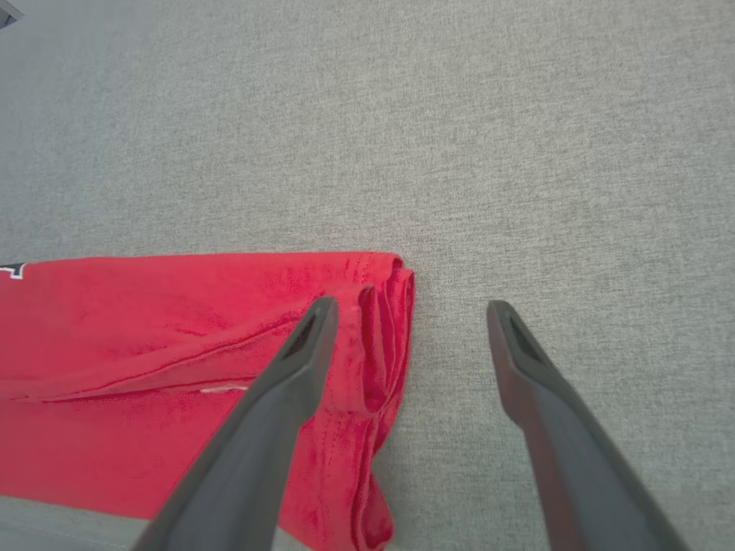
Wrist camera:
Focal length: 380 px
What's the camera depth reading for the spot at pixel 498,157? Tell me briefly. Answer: Maybe 17.1 cm.
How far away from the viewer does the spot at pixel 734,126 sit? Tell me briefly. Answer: 14.3 cm or so.
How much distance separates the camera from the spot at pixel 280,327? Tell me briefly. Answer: Roughly 16.6 cm.
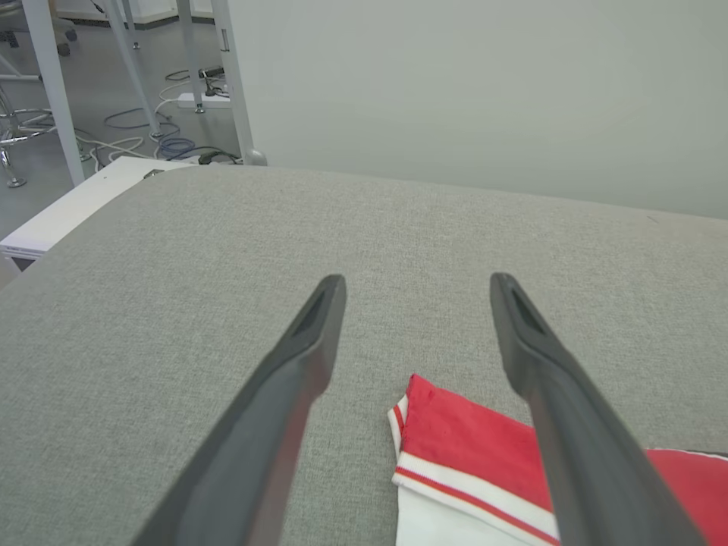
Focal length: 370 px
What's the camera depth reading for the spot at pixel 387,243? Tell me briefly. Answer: Maybe 35.0 cm.
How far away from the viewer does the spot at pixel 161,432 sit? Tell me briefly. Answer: 22.8 cm or so.
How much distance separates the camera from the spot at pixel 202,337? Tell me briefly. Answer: Roughly 27.5 cm.
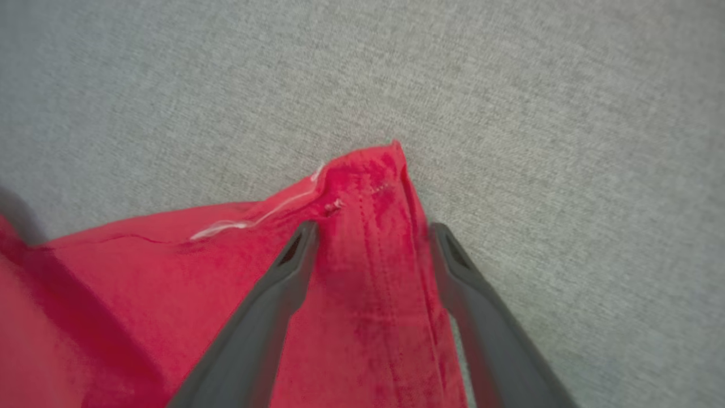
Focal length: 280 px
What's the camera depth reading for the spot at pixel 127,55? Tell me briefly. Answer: Maybe 13.0 cm.
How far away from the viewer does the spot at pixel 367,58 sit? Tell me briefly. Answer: 11.2 cm or so.
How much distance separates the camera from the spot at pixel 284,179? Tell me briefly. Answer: Roughly 11.7 cm.
